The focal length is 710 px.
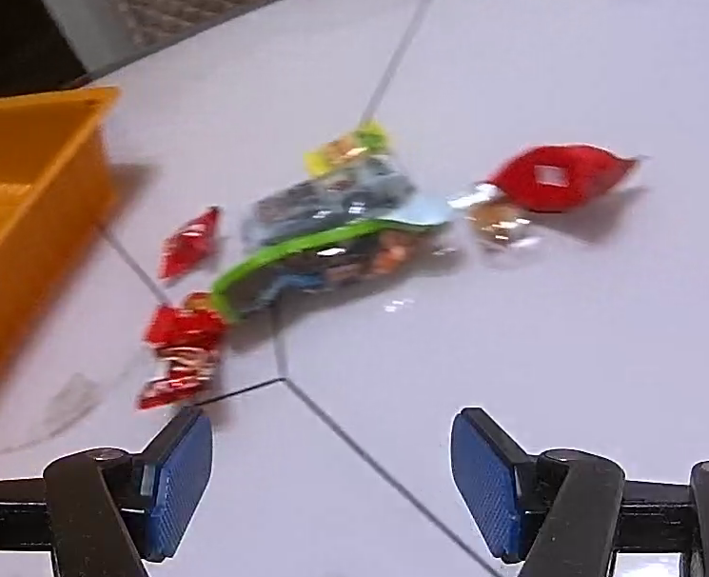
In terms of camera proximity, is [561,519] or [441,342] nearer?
[561,519]

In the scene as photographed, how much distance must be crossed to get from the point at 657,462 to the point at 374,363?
126mm

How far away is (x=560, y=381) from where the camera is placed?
26.8 cm

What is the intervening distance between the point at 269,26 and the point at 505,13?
19.9 centimetres

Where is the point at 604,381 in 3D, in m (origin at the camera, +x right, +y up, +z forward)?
(0.096, -0.036, 0.261)

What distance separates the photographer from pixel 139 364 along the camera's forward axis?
347mm

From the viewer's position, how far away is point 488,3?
0.461 meters

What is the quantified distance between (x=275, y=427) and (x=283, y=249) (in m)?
0.077

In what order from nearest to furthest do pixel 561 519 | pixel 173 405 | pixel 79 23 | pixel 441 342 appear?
pixel 561 519 → pixel 441 342 → pixel 173 405 → pixel 79 23

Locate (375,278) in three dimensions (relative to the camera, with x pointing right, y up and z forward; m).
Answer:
(0.010, 0.005, 0.334)

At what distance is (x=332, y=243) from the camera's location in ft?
1.026

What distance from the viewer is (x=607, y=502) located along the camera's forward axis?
0.273 feet

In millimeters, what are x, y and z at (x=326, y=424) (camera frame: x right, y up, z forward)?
(-11, -56, 292)

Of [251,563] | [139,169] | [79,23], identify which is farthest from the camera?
[79,23]

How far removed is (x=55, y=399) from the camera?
35.0cm

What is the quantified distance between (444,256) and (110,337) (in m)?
0.182

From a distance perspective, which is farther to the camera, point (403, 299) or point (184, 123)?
point (184, 123)

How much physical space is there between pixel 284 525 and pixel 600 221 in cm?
19.0

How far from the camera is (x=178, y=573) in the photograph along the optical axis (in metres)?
0.266

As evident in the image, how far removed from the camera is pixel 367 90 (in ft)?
1.432

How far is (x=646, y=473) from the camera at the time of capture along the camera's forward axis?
232 mm

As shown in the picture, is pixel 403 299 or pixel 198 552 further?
pixel 403 299

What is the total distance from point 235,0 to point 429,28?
770 millimetres
